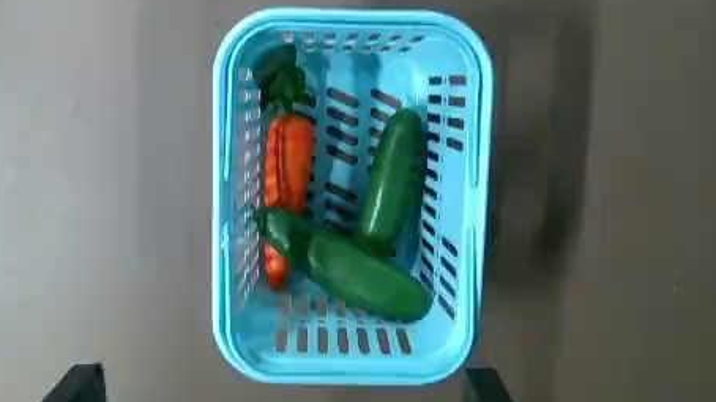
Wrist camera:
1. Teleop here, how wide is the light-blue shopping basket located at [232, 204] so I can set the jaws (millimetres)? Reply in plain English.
It measures about 199 millimetres.
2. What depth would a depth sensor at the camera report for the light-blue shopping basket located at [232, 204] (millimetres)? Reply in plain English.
Its depth is about 449 millimetres.
